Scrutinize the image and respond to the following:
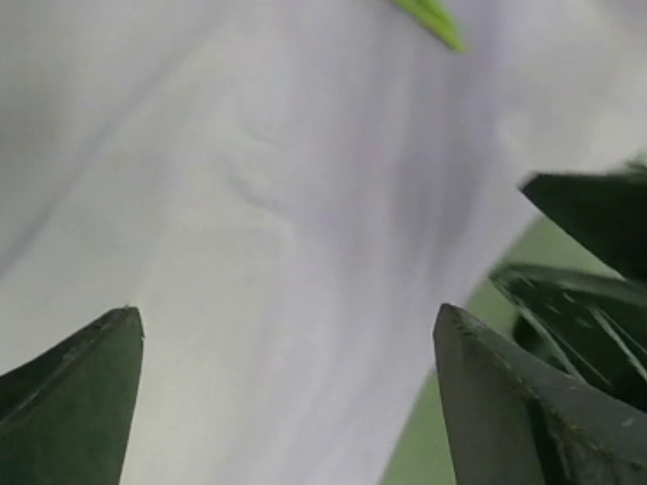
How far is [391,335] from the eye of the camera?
0.349 meters

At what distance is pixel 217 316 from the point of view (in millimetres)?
232

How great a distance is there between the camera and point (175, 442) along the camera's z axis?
0.230 metres

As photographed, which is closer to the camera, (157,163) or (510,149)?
(157,163)

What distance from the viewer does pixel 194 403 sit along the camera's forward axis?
233 mm

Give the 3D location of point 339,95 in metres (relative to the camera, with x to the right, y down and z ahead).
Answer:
(0.006, -0.057, 0.263)

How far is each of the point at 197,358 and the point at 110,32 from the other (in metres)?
0.111

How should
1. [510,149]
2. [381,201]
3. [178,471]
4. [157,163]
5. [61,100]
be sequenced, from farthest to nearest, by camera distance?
[510,149], [381,201], [178,471], [157,163], [61,100]

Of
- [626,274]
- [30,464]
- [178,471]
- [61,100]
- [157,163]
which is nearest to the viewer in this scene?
[30,464]

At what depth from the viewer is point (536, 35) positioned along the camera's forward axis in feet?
1.388

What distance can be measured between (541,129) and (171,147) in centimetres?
33.6

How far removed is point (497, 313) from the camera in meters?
0.479

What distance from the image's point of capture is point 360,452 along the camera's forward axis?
0.351 m

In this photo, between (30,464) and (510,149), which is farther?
(510,149)

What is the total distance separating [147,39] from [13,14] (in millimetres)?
40

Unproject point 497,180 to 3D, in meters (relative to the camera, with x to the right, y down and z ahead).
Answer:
(0.106, -0.038, 0.424)

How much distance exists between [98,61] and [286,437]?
0.179 metres

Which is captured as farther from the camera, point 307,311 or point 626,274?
point 626,274

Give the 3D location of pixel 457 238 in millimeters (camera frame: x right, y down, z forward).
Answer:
(76, -3, 393)

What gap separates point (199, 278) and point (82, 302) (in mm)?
45

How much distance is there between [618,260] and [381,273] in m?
0.120

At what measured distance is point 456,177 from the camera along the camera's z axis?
1.217ft

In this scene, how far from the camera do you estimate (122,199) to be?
18.7cm
